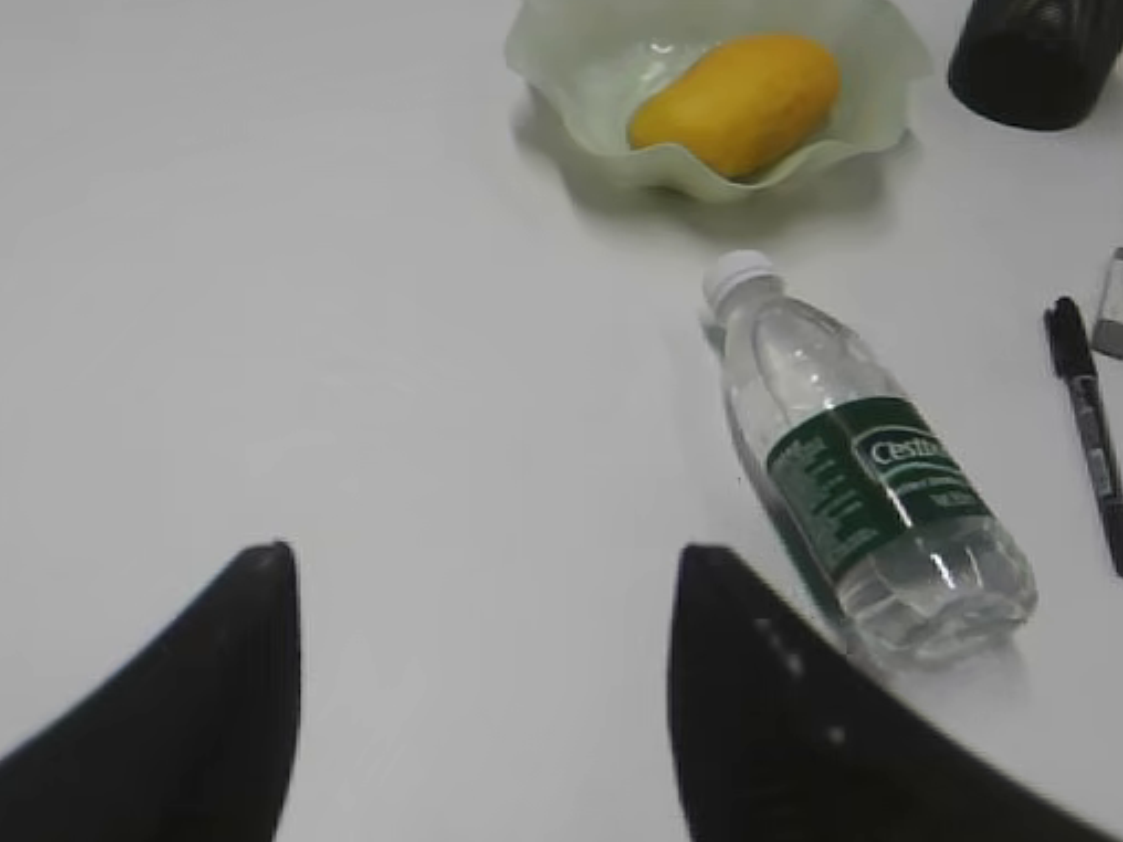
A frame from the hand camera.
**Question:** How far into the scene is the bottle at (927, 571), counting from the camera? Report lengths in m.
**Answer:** 0.351

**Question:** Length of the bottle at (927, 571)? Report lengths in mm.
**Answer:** 175

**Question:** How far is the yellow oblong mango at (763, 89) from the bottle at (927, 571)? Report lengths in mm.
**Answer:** 264

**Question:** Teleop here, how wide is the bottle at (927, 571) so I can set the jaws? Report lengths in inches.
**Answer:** 2.2

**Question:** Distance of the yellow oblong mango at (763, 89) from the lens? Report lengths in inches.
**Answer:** 20.8

